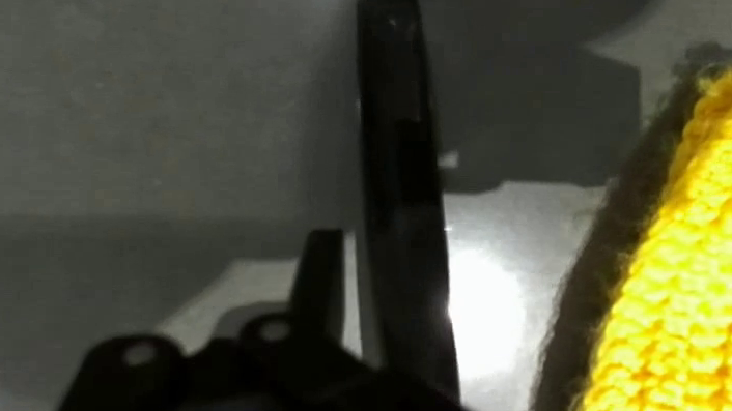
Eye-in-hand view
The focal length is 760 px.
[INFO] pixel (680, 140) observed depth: 0.213 meters.
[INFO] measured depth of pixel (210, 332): 0.212 meters.
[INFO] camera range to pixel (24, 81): 0.199 meters.
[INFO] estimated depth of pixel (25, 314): 0.209 meters.
